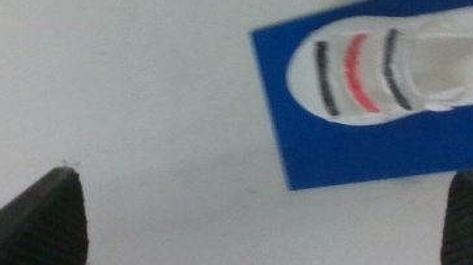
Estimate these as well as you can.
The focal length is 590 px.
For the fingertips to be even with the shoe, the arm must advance 0.196 m.
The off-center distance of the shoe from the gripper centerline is 0.074 m right.
